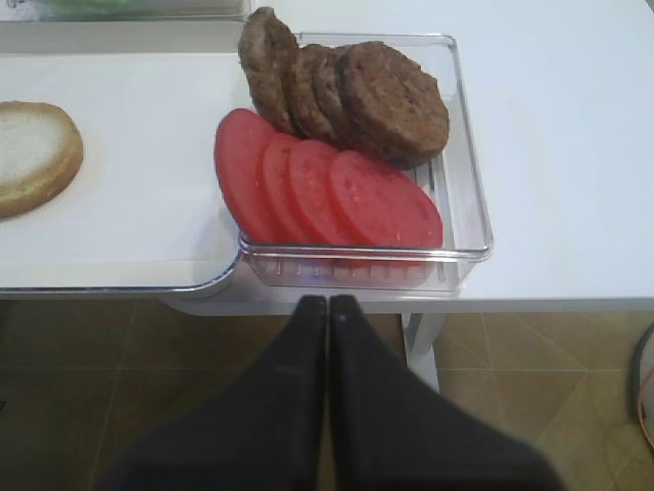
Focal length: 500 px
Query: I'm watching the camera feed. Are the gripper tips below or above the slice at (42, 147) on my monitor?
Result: below
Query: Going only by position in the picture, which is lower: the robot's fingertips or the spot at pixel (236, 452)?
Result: the spot at pixel (236, 452)
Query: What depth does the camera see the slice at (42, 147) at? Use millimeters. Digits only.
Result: 336
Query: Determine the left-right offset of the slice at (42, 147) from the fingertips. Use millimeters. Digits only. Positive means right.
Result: -190
